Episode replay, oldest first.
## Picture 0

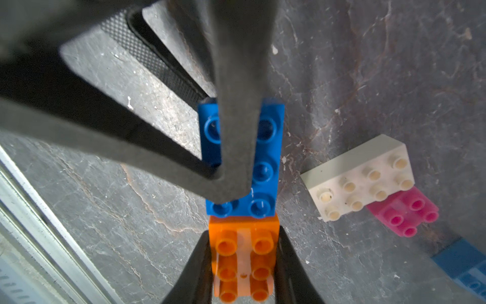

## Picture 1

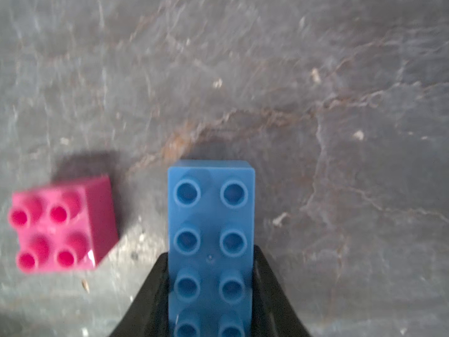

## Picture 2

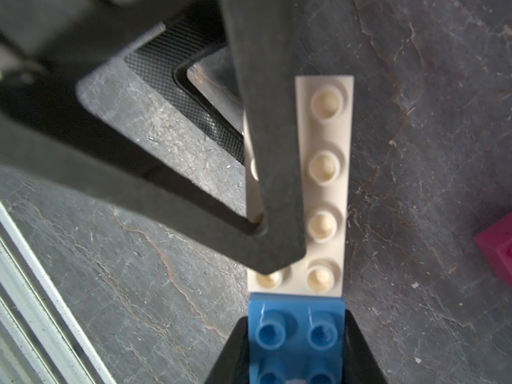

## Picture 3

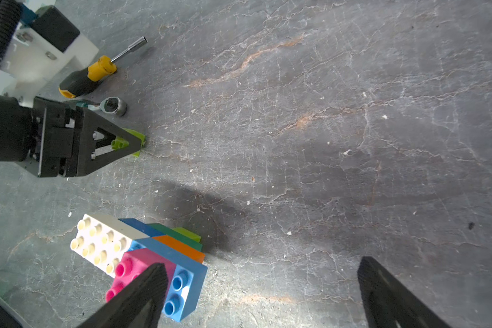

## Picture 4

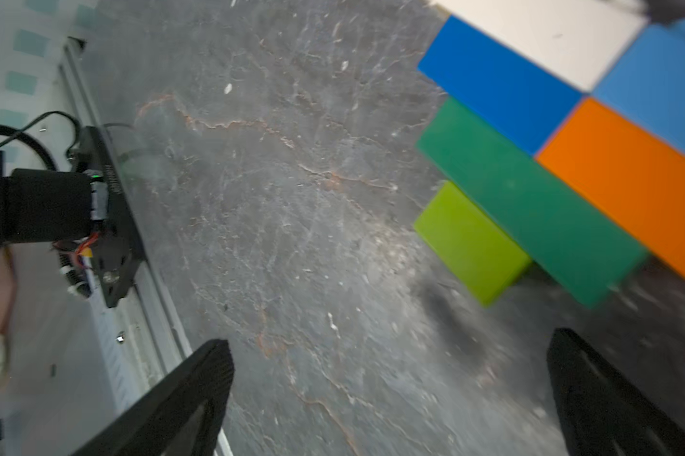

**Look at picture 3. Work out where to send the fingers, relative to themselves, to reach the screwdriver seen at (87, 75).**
left by 29.9 centimeters, then up by 7.1 centimeters, then forward by 30.2 centimeters

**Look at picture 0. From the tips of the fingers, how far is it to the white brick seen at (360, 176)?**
8.9 centimeters

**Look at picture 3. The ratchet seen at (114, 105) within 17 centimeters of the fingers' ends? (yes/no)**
no

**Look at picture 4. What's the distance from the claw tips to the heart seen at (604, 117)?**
8.4 centimeters

